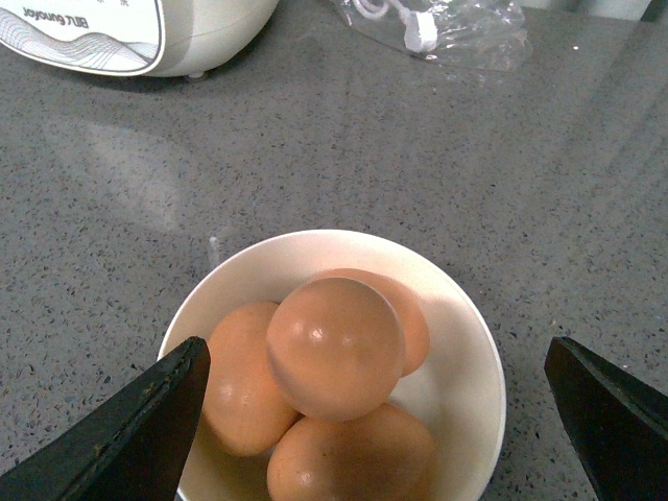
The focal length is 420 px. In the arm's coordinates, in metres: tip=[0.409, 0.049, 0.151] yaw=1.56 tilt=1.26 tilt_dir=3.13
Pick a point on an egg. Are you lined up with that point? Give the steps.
Egg: at (335, 348)
Going straight down, the gripper lands at: (362, 374)
Offset right in the image ≈ -0.007 m
Offset up in the image ≈ 0.005 m
Image right, in the arm's axes = (cos(yaw), sin(yaw)) = (cos(1.56), sin(1.56)) = (0.011, 1.000)
Image up, in the arm's axes = (-sin(yaw), cos(yaw)) = (-1.000, 0.011)
Move = offset right × image right + offset up × image up = -0.007 × (0.011, 1.000) + 0.005 × (-1.000, 0.011) = (-0.005, -0.007) m
Goal = tip + move = (0.409, 0.049) + (-0.005, -0.007) = (0.404, 0.042) m
Length of the move = √((-0.005)² + (-0.007)²) = 0.009 m
Lined up (within 0.02 m)? 0.009 < 0.02, so yes
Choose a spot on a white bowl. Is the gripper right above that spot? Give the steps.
White bowl: at (469, 343)
Going straight down, the gripper lands at: (362, 374)
Offset right in the image ≈ 0.044 m
Offset up in the image ≈ 0.029 m
Image right, in the arm's axes = (cos(yaw), sin(yaw)) = (cos(1.56), sin(1.56)) = (0.011, 1.000)
Image up, in the arm's axes = (-sin(yaw), cos(yaw)) = (-1.000, 0.011)
Move = offset right × image right + offset up × image up = 0.044 × (0.011, 1.000) + 0.029 × (-1.000, 0.011) = (-0.029, 0.044) m
Goal = tip + move = (0.409, 0.049) + (-0.029, 0.044) = (0.380, 0.093) m
Length of the move = √((-0.029)² + 0.044²) = 0.053 m
Lined up (within 0.02 m)? 0.053 ≥ 0.02, so no
